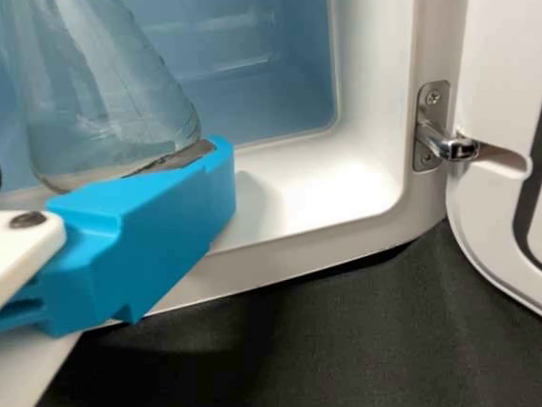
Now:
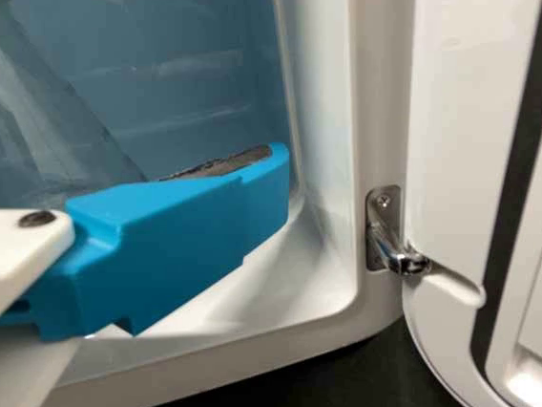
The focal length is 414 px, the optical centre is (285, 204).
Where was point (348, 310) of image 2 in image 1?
[393, 211]
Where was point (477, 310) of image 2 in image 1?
[523, 181]
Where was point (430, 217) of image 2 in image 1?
[482, 99]
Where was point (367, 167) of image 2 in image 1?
[422, 61]
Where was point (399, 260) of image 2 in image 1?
[450, 145]
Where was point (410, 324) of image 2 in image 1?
[452, 217]
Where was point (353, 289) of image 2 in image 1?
[399, 190]
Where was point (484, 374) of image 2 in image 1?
[525, 247]
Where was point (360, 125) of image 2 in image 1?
[418, 16]
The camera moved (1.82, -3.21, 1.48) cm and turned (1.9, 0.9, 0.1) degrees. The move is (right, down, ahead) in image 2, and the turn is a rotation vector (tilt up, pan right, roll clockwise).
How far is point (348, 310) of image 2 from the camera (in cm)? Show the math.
Match in image 1: (393, 211)
Lens distortion: small
Without the rotation = (393, 211) rotated by (-1.9, -0.9, -0.1) degrees = (386, 225)
Disparity in y = 225 - 310 = -85 px
Pixels from centre = 225 - 204 = 21 px
Depth = (focal length * move down - pixels from centre * move ahead) / disparity = (414 * (-3.21) - 21 * 1.48) / (-85) = (-1328.94 - 31.08) / (-85) = -1360.02 / (-85) = 16.0 cm
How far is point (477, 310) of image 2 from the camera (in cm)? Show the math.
Match in image 1: (523, 181)
Lens distortion: small
Without the rotation = (523, 181) rotated by (-1.9, -0.9, -0.1) degrees = (514, 194)
Disparity in y = 194 - 310 = -116 px
Pixels from centre = 194 - 204 = -10 px
Depth = (focal length * move down - pixels from centre * move ahead) / disparity = (414 * (-3.21) - (-10) * 1.48) / (-116) = (-1328.94 - (-14.8)) / (-116) = -1314.14 / (-116) = 11.3 cm
